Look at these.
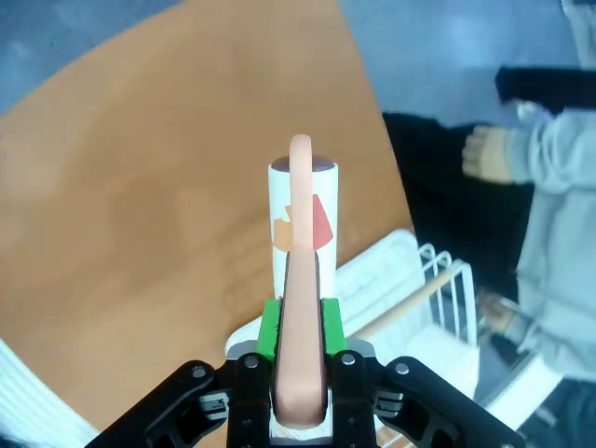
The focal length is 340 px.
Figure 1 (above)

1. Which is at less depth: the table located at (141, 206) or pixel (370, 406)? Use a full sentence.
Between the table located at (141, 206) and pixel (370, 406), the one closer to the camera is pixel (370, 406).
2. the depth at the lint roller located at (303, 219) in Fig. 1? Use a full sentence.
The lint roller located at (303, 219) in Fig. 1 has a depth from the camera of 15.7 cm.
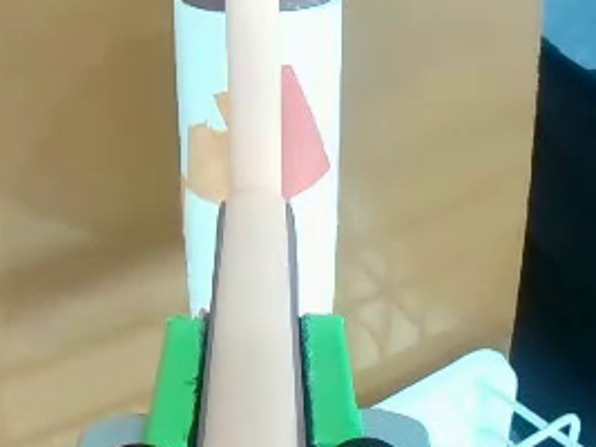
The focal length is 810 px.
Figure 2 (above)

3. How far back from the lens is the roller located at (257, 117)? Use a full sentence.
Looking through the camera, the roller located at (257, 117) is about 15.7 cm away.
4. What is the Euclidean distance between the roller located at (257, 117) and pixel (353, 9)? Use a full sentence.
The real-world distance between the roller located at (257, 117) and pixel (353, 9) is approximately 13.5 cm.
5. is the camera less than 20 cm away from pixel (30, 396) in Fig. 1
no
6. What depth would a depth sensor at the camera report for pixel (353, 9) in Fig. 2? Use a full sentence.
In camera coordinates, pixel (353, 9) in Fig. 2 has a depth of 27.8 cm.
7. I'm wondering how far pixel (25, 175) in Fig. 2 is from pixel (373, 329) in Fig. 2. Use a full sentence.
The straight-line distance between pixel (373, 329) in Fig. 2 and pixel (25, 175) in Fig. 2 is 17.5 cm.
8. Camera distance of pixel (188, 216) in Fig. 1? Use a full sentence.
From the look of it, pixel (188, 216) in Fig. 1 is 36.3 cm from the camera.
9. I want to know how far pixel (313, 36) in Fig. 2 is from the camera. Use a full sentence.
Measured from the camera, pixel (313, 36) in Fig. 2 is 17.9 cm away.
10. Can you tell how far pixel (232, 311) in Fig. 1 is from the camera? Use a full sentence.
Pixel (232, 311) in Fig. 1 appears at a camera distance of 42.1 cm.
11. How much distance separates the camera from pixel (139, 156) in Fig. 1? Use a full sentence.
Pixel (139, 156) in Fig. 1 has a depth from the camera of 32.2 cm.
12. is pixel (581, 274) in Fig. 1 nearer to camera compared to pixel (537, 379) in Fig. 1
yes
